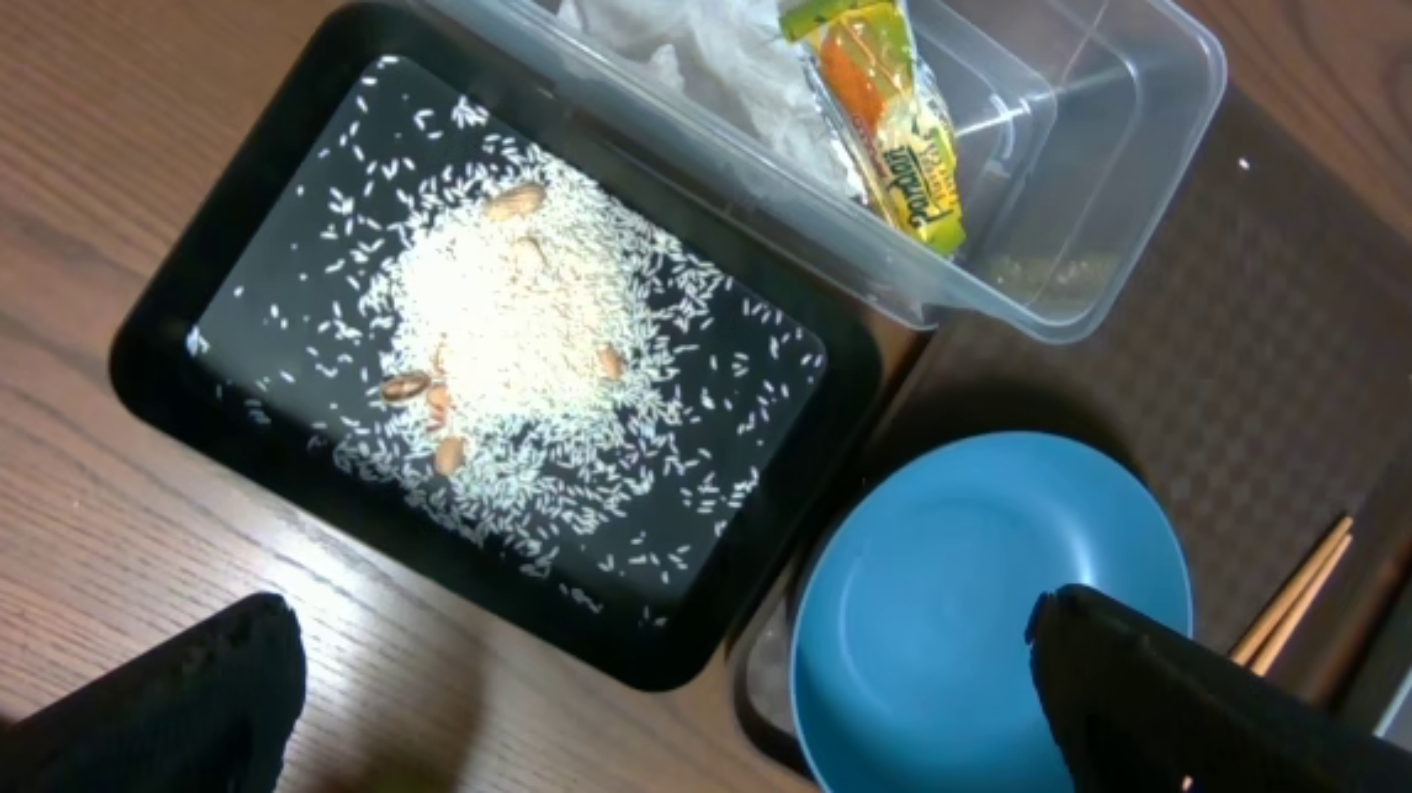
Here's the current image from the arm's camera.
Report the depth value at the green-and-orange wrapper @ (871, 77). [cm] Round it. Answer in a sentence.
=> Along the camera's viewing axis, the green-and-orange wrapper @ (871, 77) is 34 centimeters out.
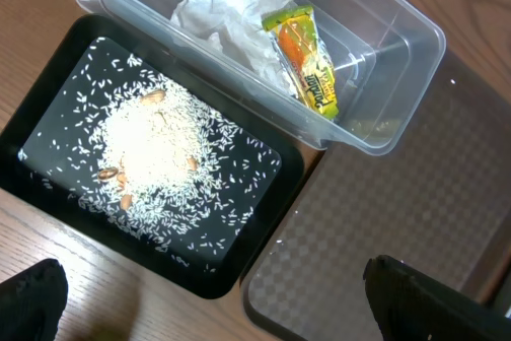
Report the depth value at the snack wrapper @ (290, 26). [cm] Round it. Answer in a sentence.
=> Along the camera's viewing axis, the snack wrapper @ (290, 26) is 33 centimeters out.
